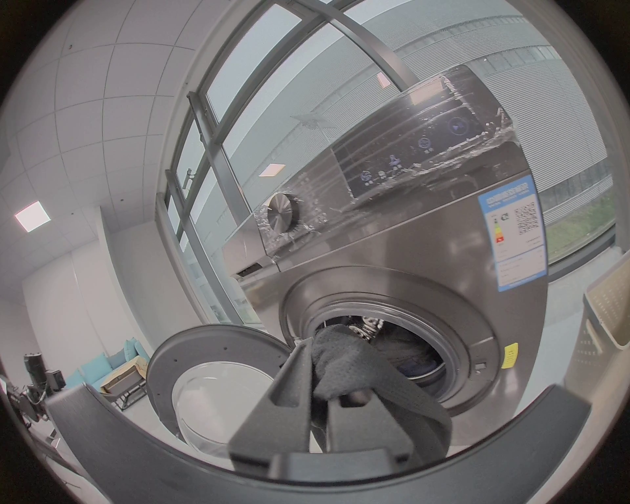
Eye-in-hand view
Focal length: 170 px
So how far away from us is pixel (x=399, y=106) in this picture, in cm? 13.1
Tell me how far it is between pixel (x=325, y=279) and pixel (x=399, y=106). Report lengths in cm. 25.0
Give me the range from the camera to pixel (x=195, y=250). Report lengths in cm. 230.2
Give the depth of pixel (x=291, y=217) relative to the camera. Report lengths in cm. 23.7
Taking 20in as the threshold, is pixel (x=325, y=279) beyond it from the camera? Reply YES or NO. NO
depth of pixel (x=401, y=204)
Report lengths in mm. 165
